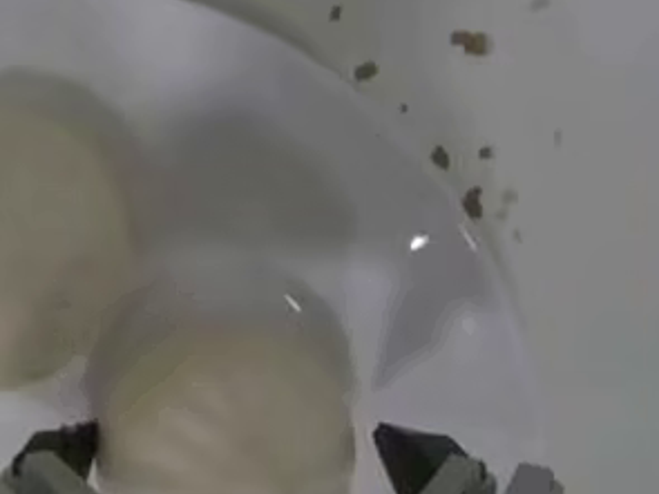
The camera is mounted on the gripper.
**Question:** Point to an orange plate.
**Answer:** not found

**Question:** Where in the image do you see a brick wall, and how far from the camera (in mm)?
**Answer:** brick wall not visible

